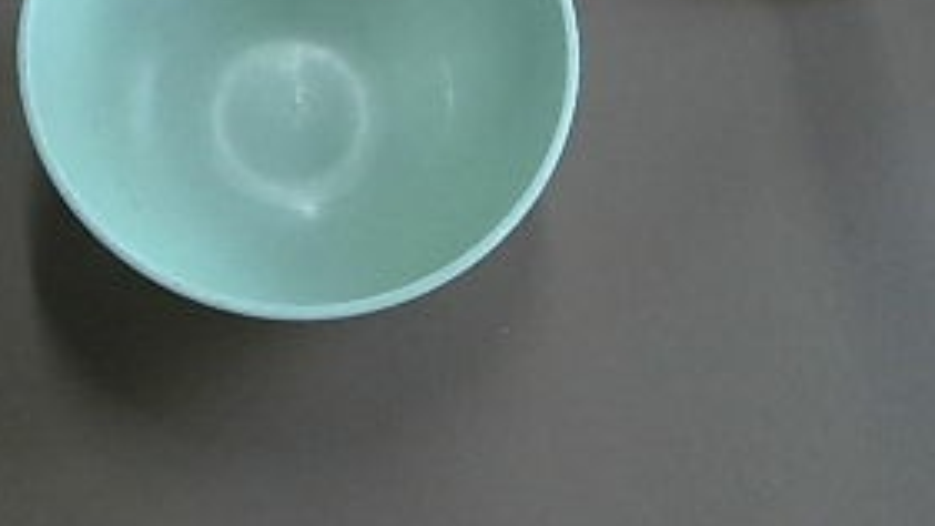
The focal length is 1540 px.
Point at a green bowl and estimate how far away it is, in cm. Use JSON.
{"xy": [301, 38], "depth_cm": 41.3}
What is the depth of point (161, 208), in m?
0.383
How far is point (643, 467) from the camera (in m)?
0.390
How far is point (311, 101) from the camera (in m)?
0.409
